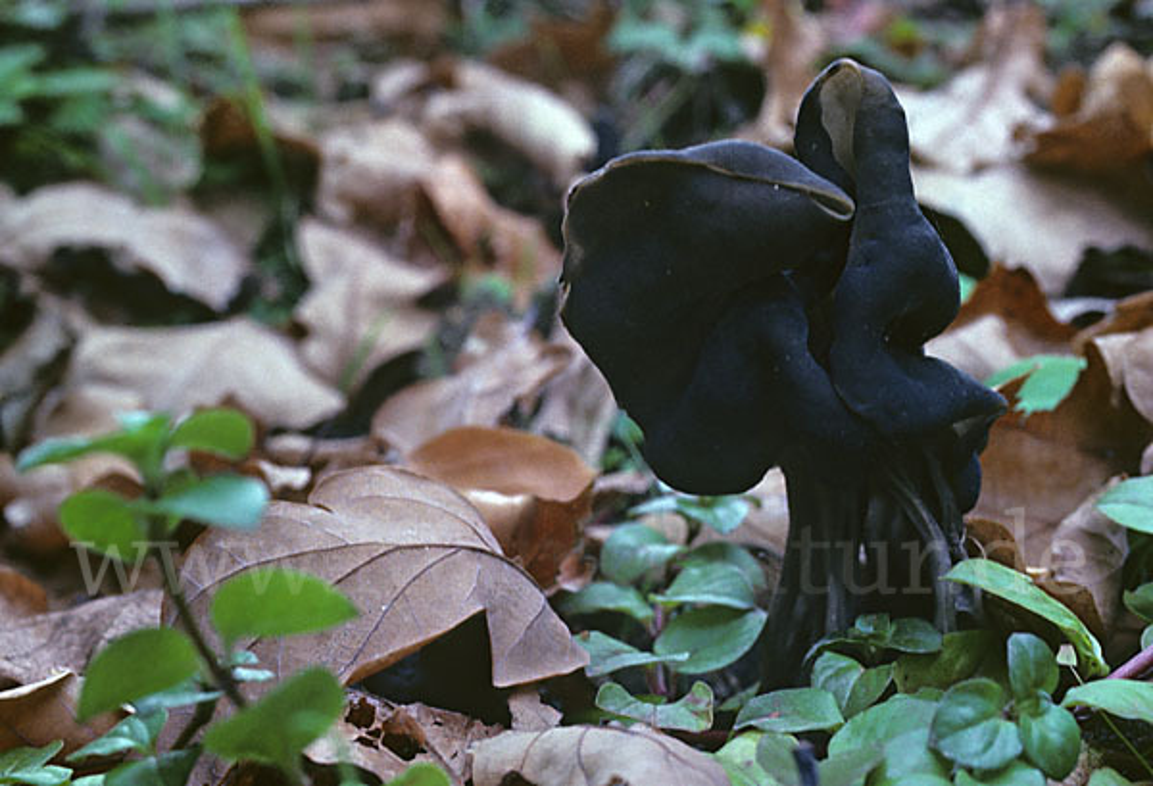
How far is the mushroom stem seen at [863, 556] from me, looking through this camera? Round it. ~31 centimeters
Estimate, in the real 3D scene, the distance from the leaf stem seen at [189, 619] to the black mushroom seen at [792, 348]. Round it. ~10 centimeters
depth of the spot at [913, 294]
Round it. ~27 centimeters
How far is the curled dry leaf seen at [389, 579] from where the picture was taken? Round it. ~29 centimeters
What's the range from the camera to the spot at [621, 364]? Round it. ~28 centimeters
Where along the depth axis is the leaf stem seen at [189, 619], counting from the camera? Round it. ~23 centimeters
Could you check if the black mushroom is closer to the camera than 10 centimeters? no
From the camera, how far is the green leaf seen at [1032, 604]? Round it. ~26 centimeters
